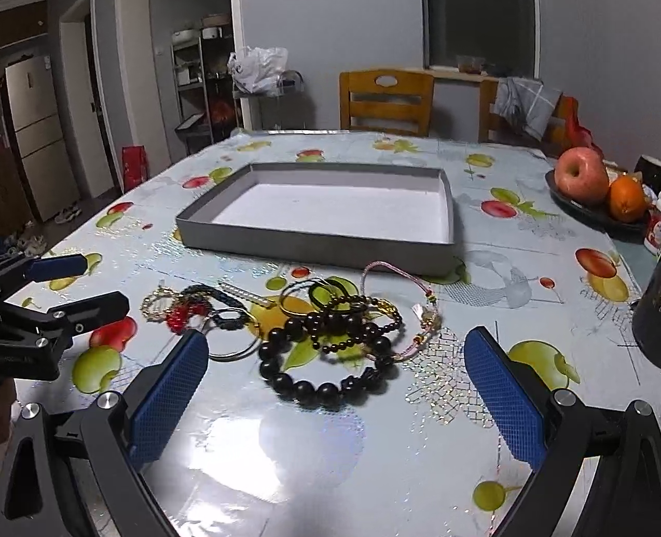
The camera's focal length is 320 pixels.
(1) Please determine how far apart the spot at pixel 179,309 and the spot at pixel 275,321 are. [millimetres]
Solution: Best guess: 86 millimetres.
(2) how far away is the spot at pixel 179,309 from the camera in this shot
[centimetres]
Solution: Depth: 25.3 centimetres.
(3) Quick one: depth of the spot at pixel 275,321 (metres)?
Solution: It's 0.250 metres away.
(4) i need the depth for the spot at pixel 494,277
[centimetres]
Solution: Close to 27.4 centimetres.
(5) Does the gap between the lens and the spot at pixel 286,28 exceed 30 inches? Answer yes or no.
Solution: yes
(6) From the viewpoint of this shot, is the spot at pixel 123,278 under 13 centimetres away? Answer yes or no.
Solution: no
